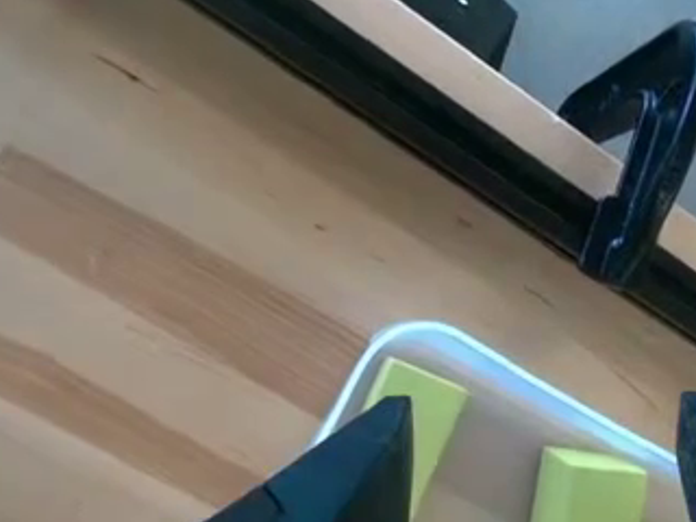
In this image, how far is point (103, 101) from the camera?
0.841 ft

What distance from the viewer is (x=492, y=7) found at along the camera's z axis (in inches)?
24.53

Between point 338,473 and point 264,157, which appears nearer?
point 338,473

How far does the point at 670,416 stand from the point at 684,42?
14.4cm

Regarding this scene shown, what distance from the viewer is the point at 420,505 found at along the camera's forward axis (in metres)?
0.257

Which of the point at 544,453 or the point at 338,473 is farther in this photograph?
the point at 544,453

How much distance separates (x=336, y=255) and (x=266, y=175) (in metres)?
0.037

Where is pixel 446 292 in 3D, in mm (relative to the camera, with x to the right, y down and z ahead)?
(37, 12, 261)

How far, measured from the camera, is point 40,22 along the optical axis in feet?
0.841

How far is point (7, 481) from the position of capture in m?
0.250

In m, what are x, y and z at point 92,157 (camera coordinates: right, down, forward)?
(-0.082, -0.034, 0.255)

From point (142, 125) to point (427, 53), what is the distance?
0.101m

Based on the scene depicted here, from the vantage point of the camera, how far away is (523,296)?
0.861 feet

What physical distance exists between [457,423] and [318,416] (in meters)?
0.051

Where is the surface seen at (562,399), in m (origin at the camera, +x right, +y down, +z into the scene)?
(0.083, 0.053, 0.261)

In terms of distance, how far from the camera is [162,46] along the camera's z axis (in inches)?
10.17

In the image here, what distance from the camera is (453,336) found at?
26.0cm

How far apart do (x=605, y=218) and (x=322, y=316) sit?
0.107 meters

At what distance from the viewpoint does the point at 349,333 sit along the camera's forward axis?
0.847 ft

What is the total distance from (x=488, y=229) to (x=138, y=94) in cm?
12.9
